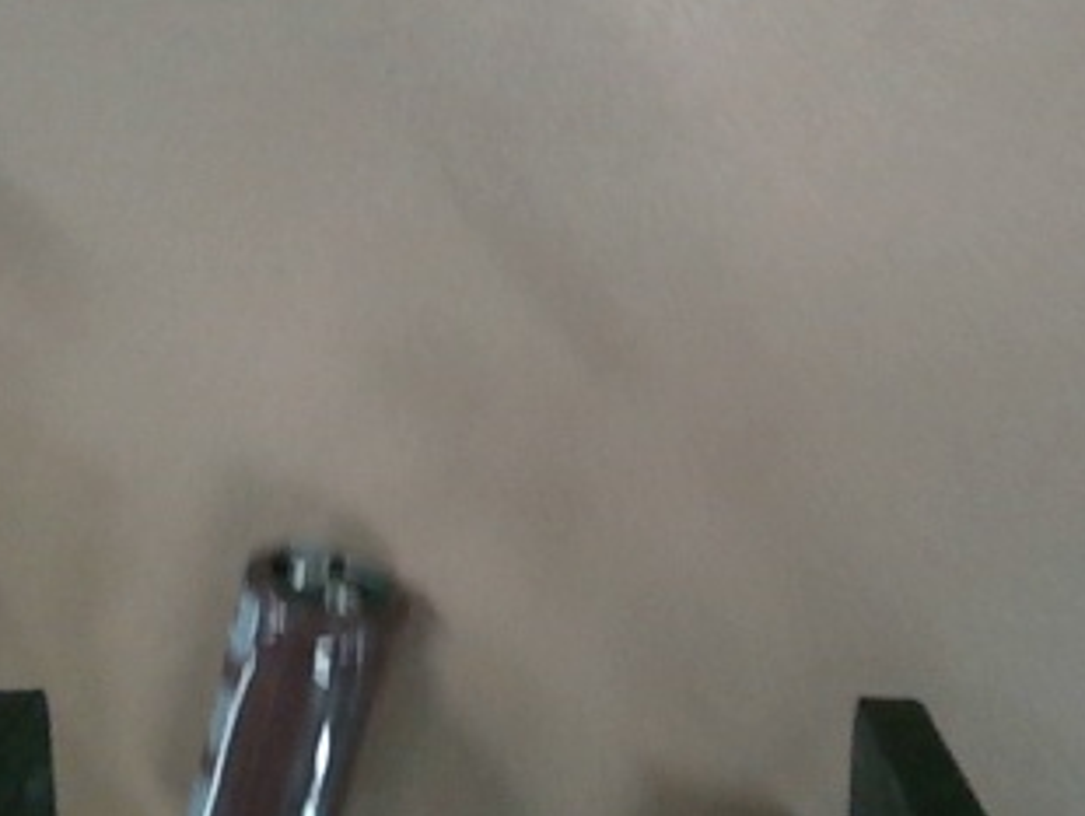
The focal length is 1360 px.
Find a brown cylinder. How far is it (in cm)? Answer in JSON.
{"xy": [285, 747], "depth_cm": 22.8}
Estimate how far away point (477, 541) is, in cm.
24.2
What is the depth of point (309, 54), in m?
0.239
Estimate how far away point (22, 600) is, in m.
0.257
